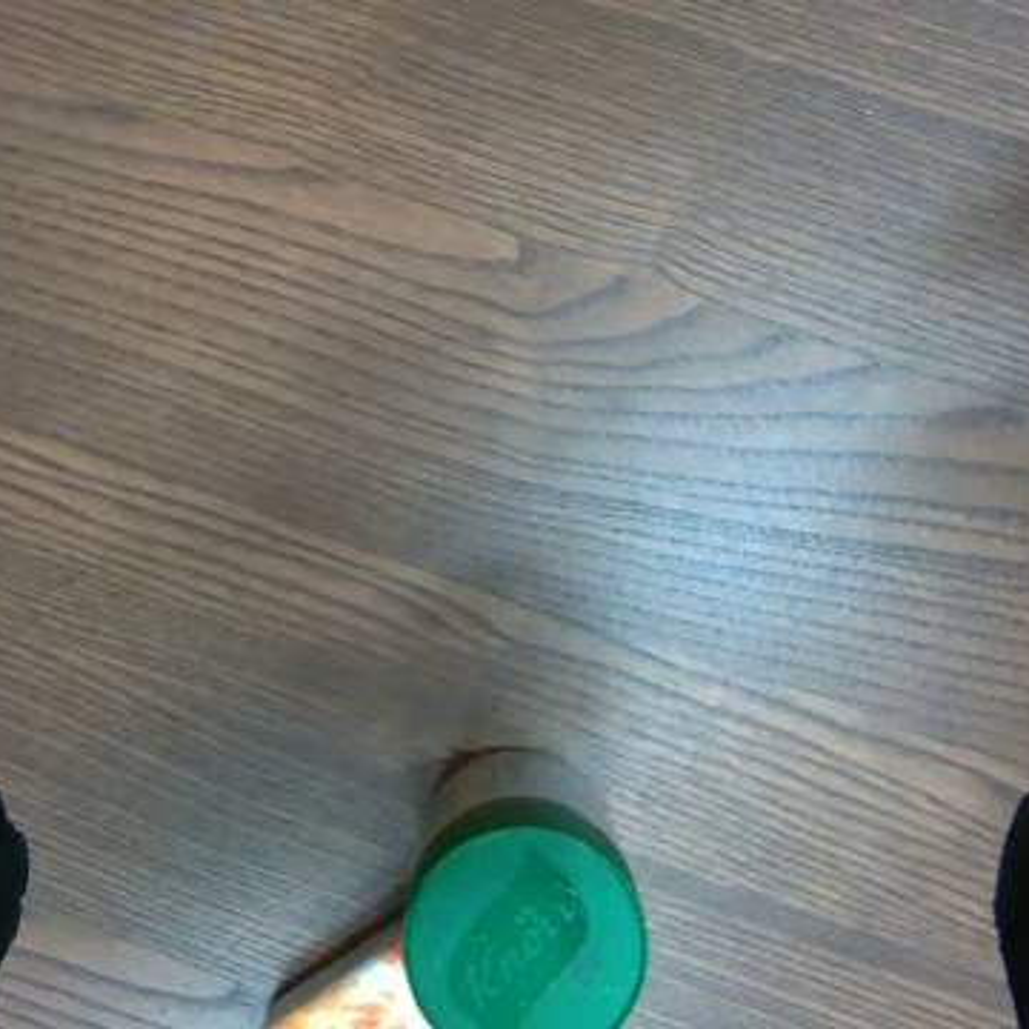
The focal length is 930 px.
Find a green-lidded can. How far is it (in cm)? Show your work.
Position in the image: (521, 913)
Edges: (413, 888), (633, 888)
Apparent size = 633 - 413 = 220 px
True size ≈ 5.8 cm
Depth = focal length × true size / apparent size = 930 × 5.8 / 220 = 24.5 cm
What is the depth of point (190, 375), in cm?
33.1
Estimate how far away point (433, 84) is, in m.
0.33
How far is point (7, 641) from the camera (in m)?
0.33
